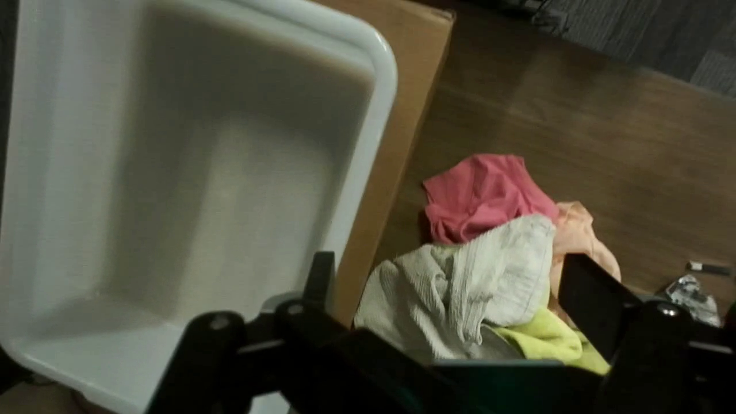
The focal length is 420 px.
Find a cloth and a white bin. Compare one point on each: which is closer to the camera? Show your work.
Cloth: at (484, 193), depth ≈ 60.3 cm
White bin: at (203, 105), depth ≈ 36.9 cm
Comparison: 36.9 < 60.3
Answer: white bin
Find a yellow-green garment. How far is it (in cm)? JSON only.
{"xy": [545, 340], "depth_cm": 55.7}
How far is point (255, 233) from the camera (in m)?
0.419
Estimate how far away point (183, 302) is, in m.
0.442
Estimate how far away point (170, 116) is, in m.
0.367
